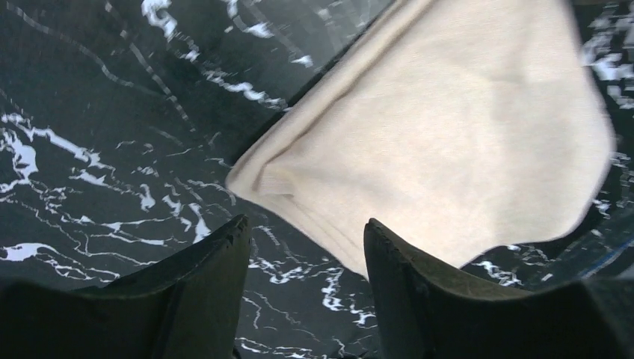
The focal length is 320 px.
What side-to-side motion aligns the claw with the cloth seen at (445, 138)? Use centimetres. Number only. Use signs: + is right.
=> 11.3
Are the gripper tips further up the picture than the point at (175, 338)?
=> yes
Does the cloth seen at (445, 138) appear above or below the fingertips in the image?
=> above
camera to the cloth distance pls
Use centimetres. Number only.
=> 26.5
